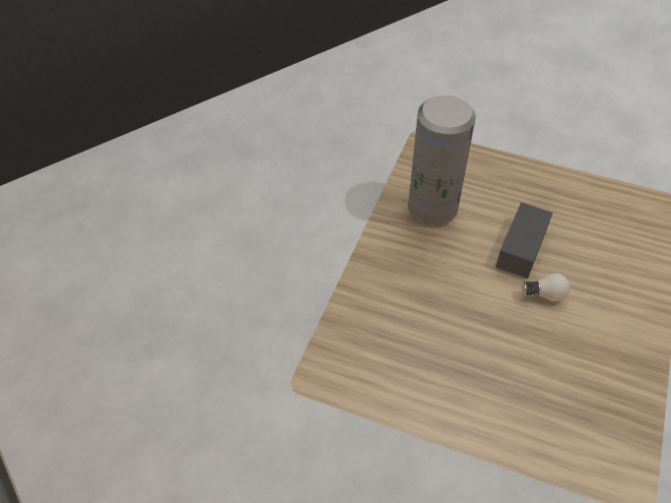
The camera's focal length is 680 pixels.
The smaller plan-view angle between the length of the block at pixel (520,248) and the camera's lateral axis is 64°.
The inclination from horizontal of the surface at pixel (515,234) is 0°.
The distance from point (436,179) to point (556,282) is 14.8 cm.
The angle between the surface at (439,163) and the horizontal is 90°.
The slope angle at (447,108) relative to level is 0°.
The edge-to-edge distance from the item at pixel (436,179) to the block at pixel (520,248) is 5.8 cm.
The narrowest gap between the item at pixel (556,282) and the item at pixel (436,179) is 10.4 cm.
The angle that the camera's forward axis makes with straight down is 39°.
